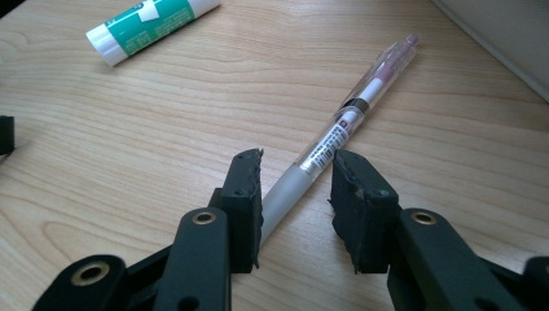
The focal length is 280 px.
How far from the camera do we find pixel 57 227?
0.137m

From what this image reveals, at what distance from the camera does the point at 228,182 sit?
77mm

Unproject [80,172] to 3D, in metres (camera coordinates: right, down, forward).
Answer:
(-0.106, 0.009, 0.153)

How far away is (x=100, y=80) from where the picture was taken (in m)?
0.197

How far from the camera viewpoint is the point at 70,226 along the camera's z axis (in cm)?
13.6

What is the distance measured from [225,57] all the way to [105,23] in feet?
0.283

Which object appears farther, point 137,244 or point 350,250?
point 137,244

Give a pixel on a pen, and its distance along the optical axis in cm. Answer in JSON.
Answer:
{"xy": [350, 122], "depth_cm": 12.4}

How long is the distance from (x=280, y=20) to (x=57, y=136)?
0.162 m

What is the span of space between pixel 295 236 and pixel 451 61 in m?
0.117

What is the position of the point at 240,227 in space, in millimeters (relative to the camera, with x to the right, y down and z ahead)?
(-9, 18, 73)

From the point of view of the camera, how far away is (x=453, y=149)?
11.6 centimetres

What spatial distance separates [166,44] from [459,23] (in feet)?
0.612

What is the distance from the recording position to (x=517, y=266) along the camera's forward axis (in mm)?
90

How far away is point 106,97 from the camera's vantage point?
18.5 cm

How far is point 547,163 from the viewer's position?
105mm

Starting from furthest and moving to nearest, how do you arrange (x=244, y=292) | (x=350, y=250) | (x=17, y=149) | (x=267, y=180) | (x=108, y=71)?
(x=108, y=71) → (x=17, y=149) → (x=267, y=180) → (x=244, y=292) → (x=350, y=250)

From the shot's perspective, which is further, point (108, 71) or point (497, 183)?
point (108, 71)
